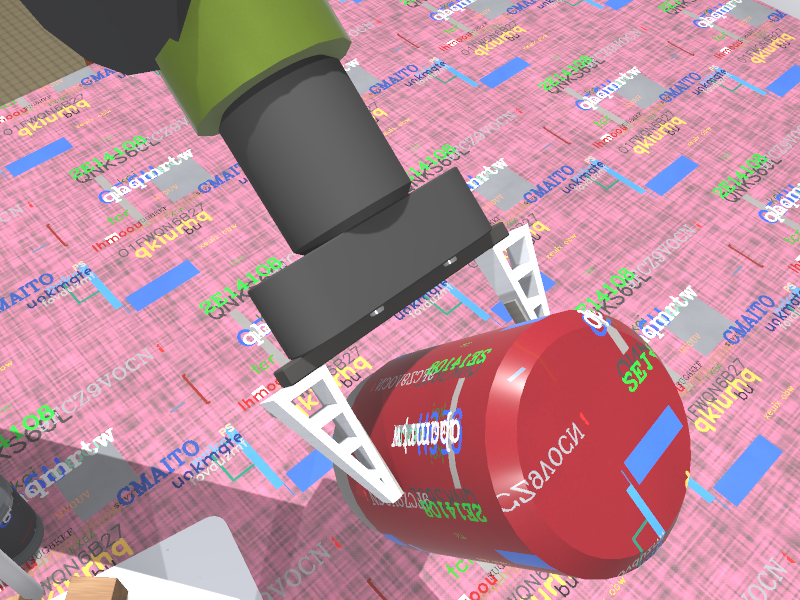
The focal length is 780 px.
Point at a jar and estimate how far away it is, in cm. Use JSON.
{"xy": [528, 447], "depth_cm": 20.8}
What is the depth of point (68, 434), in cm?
61.5
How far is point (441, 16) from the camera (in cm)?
96.7
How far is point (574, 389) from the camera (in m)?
0.22
